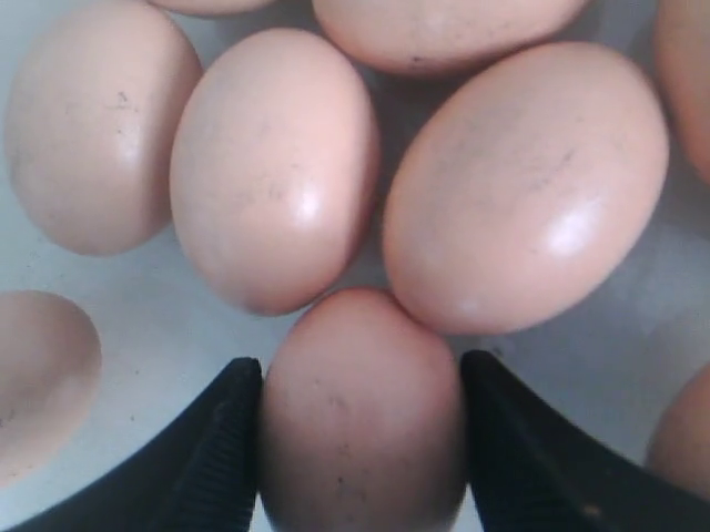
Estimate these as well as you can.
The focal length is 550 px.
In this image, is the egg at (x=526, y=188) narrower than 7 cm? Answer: yes
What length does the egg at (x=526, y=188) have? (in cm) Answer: Estimated 5.3 cm.
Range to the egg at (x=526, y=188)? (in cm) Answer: Depth: 8.0 cm.
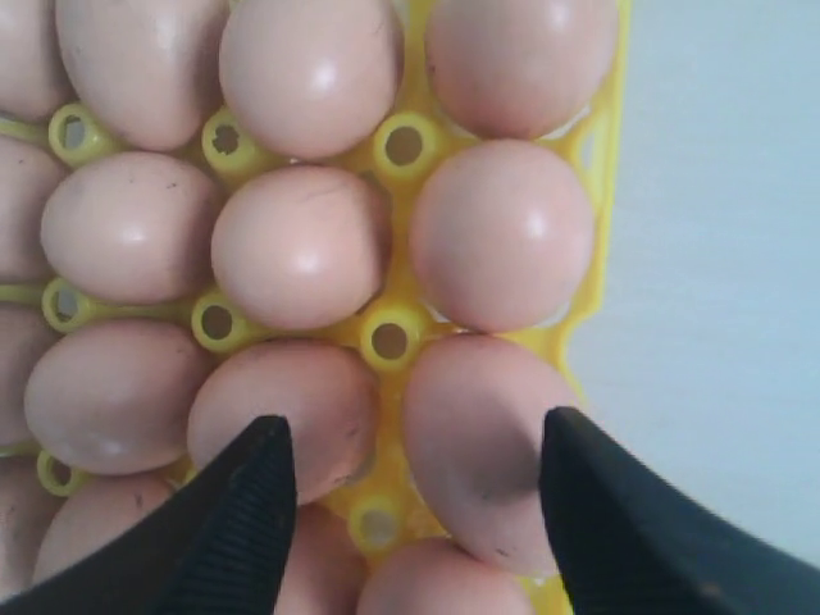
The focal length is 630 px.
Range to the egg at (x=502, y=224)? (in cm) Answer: Depth: 13.2 cm.
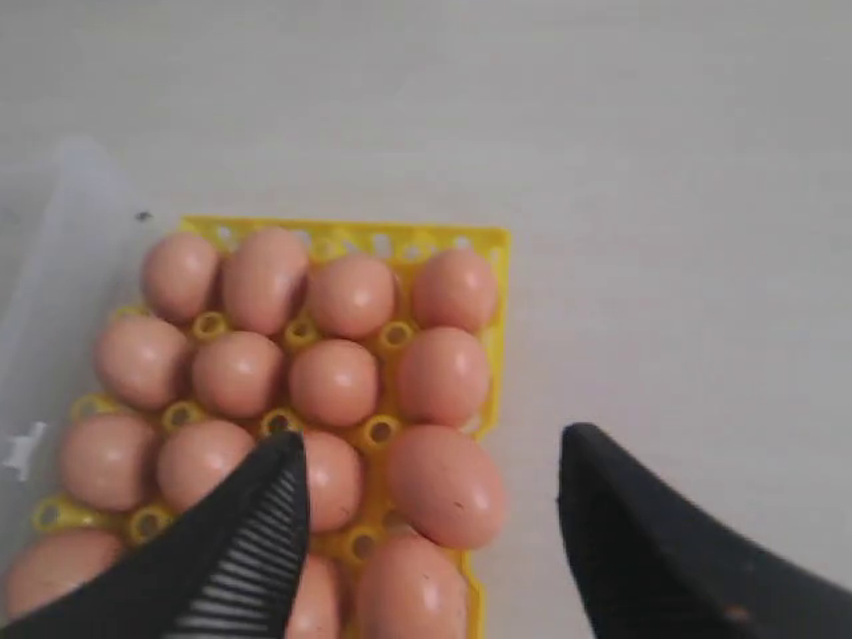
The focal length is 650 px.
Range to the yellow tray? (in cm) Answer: Depth: 35.1 cm.
